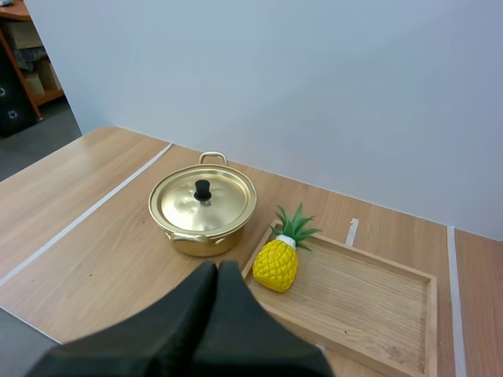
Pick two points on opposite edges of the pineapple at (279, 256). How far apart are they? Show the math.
Real size ≈ 12.0 cm
Endpoints: (265, 285), (301, 213)
Size in pixels = √((301 - 265)² + (285 - 213)²) = 80 px
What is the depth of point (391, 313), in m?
0.415
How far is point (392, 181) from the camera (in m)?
0.554
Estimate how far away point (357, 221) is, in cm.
56.0
